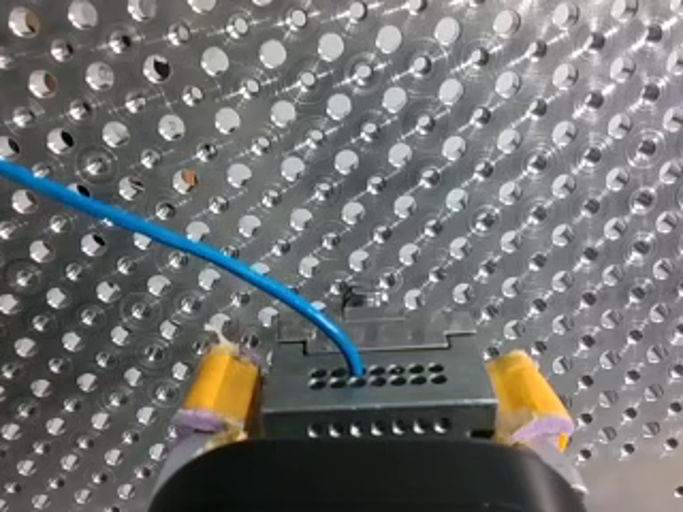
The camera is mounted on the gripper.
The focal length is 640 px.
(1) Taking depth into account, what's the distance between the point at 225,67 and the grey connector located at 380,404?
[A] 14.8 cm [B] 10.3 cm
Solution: [A] 14.8 cm
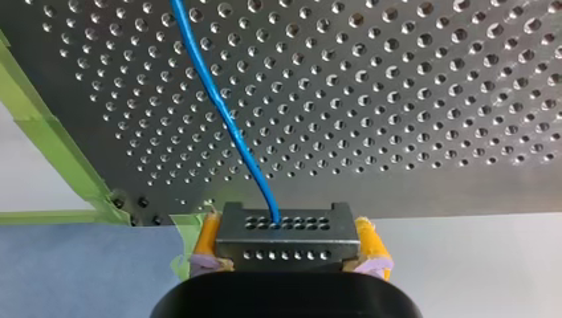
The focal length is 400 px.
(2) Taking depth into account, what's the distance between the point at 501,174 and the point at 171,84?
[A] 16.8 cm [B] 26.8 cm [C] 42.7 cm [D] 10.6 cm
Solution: [B] 26.8 cm
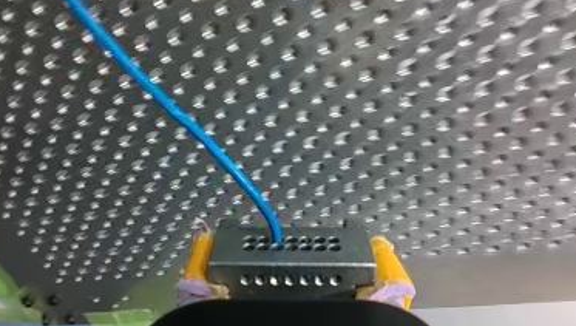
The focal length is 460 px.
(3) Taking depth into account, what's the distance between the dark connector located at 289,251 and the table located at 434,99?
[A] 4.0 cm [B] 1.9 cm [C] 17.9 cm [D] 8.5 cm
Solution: [C] 17.9 cm
